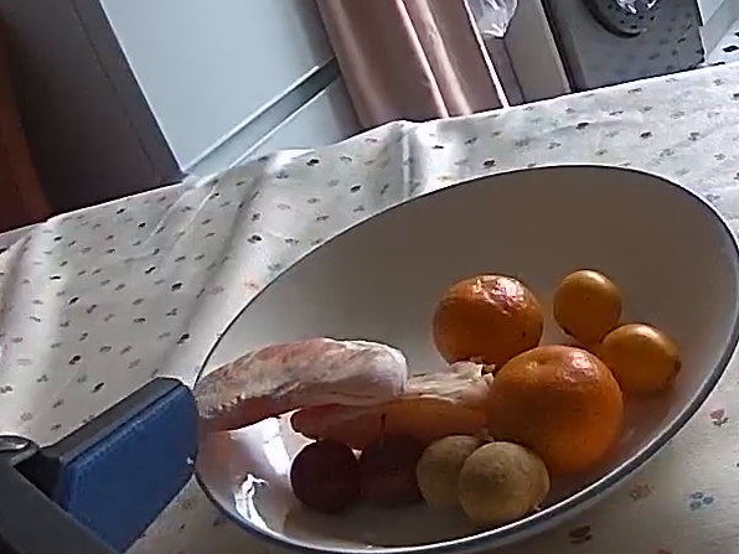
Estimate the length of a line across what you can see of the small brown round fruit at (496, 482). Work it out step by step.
Real size ≈ 2.6 cm
Edge pixels: (457, 490), (547, 472)
Size in pixels = √((547 - 457)² + (490 - 472)²) = 92 px
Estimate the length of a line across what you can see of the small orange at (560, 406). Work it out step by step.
Real size ≈ 4.1 cm
Edge pixels: (501, 368), (614, 441)
Size in pixels = √((614 - 501)² + (441 - 368)²) = 135 px
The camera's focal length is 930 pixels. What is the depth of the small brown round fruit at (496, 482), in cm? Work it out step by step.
Depth = focal length × real size / size in pixels = 930 × 2.6 / 92 = 26.3 cm
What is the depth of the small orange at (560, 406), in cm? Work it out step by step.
Depth = focal length × real size / size in pixels = 930 × 4.1 / 135 = 28.2 cm
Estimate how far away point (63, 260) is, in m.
0.593
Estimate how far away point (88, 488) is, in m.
0.099
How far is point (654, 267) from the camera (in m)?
0.336
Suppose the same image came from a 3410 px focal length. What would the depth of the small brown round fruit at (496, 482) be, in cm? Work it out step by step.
Depth = focal length × real size / size in pixels = 3410 × 2.6 / 92 = 96.4 cm
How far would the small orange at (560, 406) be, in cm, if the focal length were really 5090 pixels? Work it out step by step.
Depth = focal length × real size / size in pixels = 5090 × 4.1 / 135 = 154.6 cm
